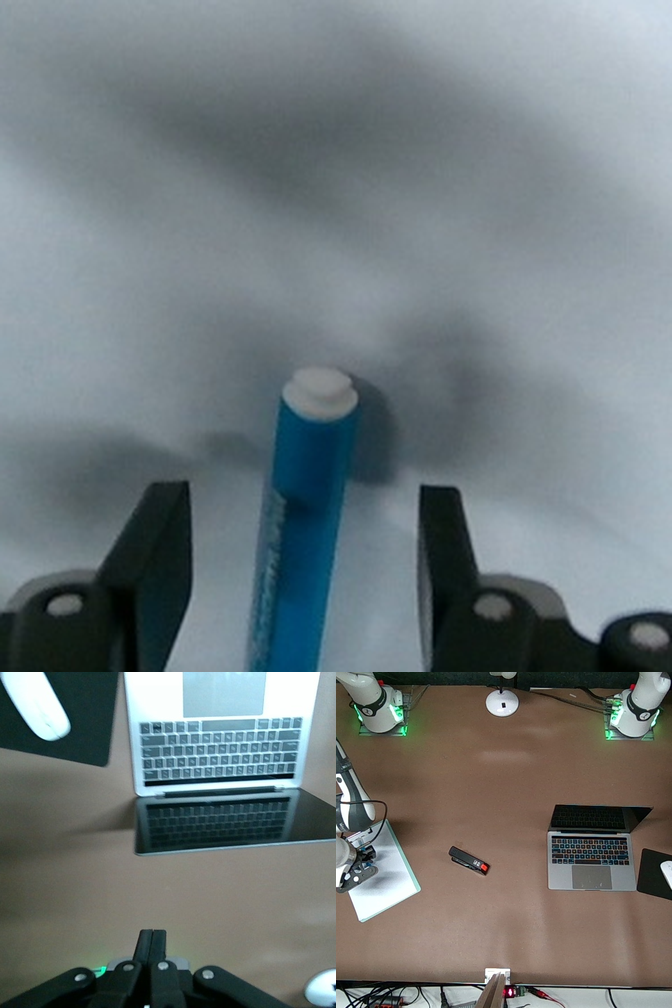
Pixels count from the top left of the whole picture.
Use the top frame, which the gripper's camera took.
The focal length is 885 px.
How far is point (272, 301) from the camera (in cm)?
17.9
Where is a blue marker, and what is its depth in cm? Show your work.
Location: (288, 547)
Edges: (257, 560), (331, 572)
Span in the image = √((331 - 257)² + (572 - 560)²) = 75 px
Actual span ≈ 1.6 cm
Depth = focal length · actual span / span in the image = 885 · 1.6 / 75 = 18.9 cm
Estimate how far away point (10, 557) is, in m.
0.19
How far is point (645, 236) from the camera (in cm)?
17.7
